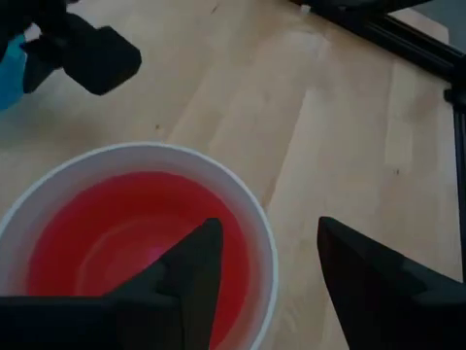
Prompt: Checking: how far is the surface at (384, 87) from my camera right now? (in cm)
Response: 49.6 centimetres

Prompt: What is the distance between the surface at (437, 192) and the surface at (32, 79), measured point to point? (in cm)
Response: 48.5 centimetres

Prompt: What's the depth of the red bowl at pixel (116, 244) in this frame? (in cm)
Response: 22.4 centimetres

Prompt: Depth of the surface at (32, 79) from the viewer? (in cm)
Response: 28.3 centimetres

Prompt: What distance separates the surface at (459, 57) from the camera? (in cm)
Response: 55.2 centimetres

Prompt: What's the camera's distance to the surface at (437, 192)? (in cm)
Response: 41.3 centimetres

